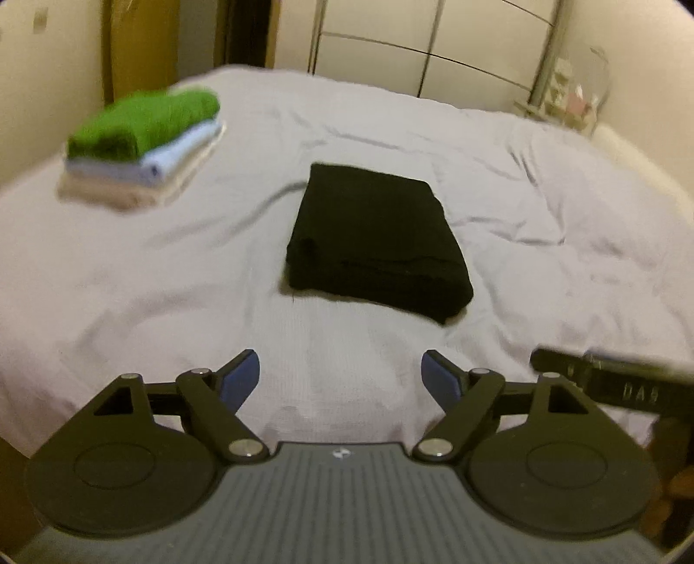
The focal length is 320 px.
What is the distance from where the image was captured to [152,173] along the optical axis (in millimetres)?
390

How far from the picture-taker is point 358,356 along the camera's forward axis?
0.292m

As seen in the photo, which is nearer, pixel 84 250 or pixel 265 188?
pixel 84 250

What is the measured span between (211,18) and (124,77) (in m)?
1.815

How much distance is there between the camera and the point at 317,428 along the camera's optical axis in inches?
9.61

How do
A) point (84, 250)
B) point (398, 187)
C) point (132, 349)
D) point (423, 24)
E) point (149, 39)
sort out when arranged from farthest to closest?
point (423, 24)
point (149, 39)
point (398, 187)
point (84, 250)
point (132, 349)

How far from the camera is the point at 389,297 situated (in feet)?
1.113

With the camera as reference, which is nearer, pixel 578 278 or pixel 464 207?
pixel 578 278

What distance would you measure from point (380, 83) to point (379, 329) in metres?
2.260

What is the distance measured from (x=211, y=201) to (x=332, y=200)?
7.60 inches

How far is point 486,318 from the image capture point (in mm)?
357

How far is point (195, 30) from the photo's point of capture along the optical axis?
239.6cm

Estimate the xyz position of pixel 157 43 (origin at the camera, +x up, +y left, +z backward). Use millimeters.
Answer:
(1570, 1247, -1474)

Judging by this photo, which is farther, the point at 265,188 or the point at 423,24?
the point at 423,24

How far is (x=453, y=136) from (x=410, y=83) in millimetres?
1468

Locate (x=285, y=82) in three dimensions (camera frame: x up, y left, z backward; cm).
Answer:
(74.8, 21.9, -107.4)

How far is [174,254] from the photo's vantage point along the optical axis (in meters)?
0.337

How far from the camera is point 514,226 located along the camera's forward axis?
57.3cm

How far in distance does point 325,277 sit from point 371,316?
0.062 meters

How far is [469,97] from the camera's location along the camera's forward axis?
2.010m

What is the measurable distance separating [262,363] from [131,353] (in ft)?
0.413

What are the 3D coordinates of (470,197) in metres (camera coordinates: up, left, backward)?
(0.166, -0.273, -0.629)

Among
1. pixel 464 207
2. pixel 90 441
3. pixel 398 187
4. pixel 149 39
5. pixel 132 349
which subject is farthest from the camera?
pixel 149 39
